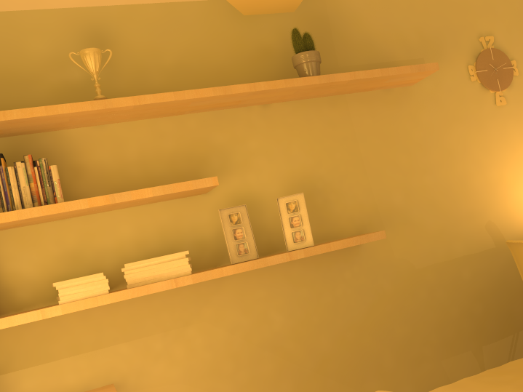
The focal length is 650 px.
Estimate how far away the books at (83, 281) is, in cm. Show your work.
Endpoints: (53, 286), (104, 275)
Real span: about 22.1 cm
Span in pixels = sqrt((104 - 53)^2 + (286 - 275)^2) = 52 px
Depth = focal length * real span / span in pixels = 650 * 22.1 / 52 = 276.3 cm
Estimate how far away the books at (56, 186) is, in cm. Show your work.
Endpoints: (52, 165), (60, 202)
Real span: about 16.2 cm
Span in pixels = sqrt((60 - 52)^2 + (202 - 165)^2) = 38 px
Depth = focal length * real span / span in pixels = 650 * 16.2 / 38 = 277.1 cm
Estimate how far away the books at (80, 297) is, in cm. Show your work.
Endpoints: (59, 301), (109, 290)
Real span: about 21.7 cm
Span in pixels = sqrt((109 - 59)^2 + (301 - 290)^2) = 51 px
Depth = focal length * real span / span in pixels = 650 * 21.7 / 51 = 276.6 cm
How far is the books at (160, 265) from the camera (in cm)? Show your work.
Endpoints: (124, 273), (189, 262)
Real span: about 29.1 cm
Span in pixels = sqrt((189 - 124)^2 + (273 - 262)^2) = 66 px
Depth = focal length * real span / span in pixels = 650 * 29.1 / 66 = 286.6 cm
